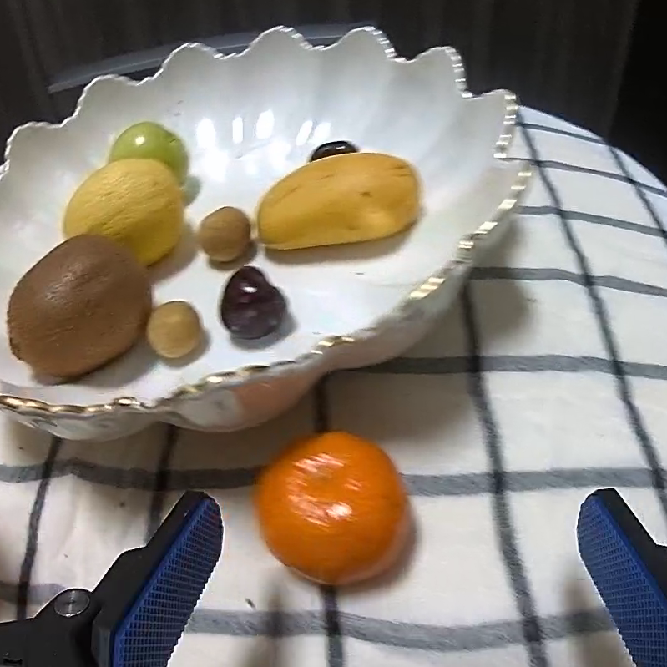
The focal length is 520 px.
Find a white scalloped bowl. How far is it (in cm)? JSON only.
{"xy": [458, 170], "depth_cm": 22.7}
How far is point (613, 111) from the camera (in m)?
0.751
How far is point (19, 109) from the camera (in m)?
0.686
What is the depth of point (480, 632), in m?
0.140
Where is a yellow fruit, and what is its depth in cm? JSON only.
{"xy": [341, 200], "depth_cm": 21.2}
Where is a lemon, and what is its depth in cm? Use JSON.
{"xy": [128, 209], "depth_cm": 19.7}
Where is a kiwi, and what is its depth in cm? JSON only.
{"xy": [78, 304], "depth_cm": 16.3}
